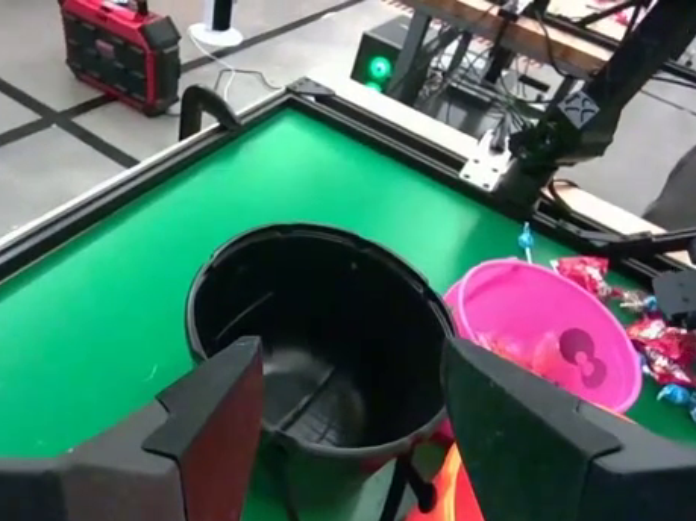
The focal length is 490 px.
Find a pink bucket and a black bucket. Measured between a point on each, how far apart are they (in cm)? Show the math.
Pink bucket: pixel (520, 308), depth ~ 46.7 cm
Black bucket: pixel (302, 287), depth ~ 39.5 cm
Difference in the image plane ~ 20.8 cm
Depth difference = 46.7 - 39.5 = 7.2 cm
Total distance = sqrt(difference in the image plane**2 + depth difference**2) = sqrt(20.8**2 + 7.2**2) = 22.0 cm
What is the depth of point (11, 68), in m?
2.242
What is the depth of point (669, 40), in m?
0.491
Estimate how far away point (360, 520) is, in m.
0.361
